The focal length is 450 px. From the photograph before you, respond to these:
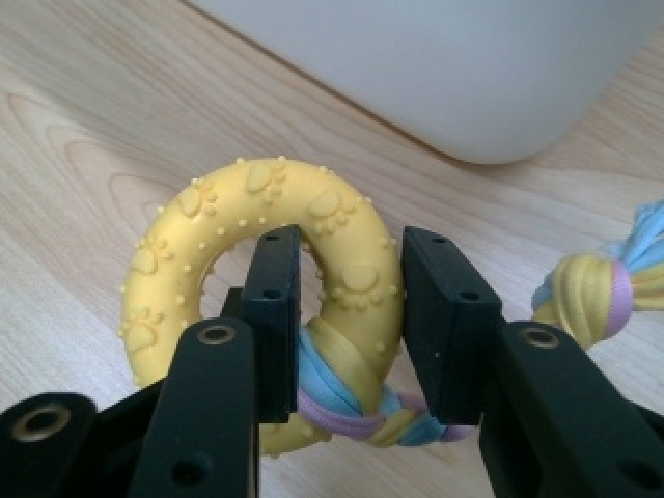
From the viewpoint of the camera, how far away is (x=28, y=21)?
223 millimetres

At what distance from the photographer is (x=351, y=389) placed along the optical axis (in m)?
0.088

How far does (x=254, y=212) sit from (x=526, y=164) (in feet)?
0.413

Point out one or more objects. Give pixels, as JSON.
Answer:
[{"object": "rope", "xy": [650, 258]}, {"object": "ring", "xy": [360, 258]}]

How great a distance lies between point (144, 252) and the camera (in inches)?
4.09

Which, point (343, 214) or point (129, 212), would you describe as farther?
point (129, 212)

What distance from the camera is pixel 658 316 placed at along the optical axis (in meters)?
0.163

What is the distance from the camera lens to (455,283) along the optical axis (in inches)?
3.17

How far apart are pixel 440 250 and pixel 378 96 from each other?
0.320 ft

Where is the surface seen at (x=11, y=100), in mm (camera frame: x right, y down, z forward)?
(-154, -71, 209)

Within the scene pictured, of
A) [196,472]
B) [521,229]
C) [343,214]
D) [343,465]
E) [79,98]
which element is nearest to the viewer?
[196,472]

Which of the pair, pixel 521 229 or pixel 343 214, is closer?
pixel 343 214

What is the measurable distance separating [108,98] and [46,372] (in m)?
0.124

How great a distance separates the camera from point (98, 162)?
0.643ft

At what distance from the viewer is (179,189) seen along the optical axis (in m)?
0.190

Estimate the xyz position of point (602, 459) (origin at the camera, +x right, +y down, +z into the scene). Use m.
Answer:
(0.029, 0.023, 0.050)

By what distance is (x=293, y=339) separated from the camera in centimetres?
7.8

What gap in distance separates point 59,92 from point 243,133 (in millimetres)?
96
